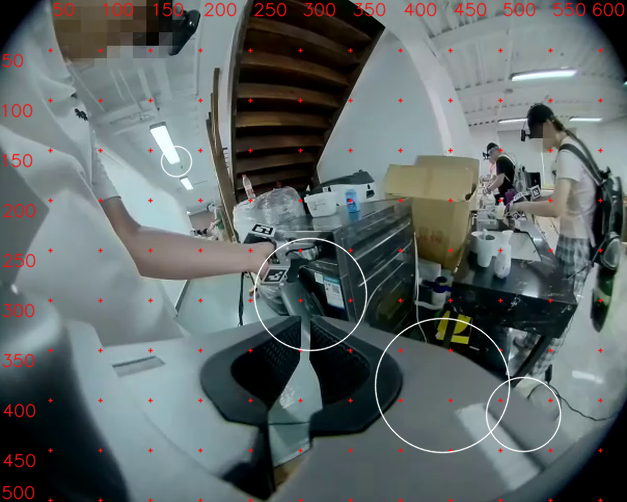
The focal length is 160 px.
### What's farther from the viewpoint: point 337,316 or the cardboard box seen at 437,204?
the cardboard box seen at 437,204

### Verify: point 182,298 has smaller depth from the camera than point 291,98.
no

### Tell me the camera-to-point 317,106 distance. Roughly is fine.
132 cm

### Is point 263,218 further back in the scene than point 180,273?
yes

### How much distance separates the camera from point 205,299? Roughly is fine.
191 cm

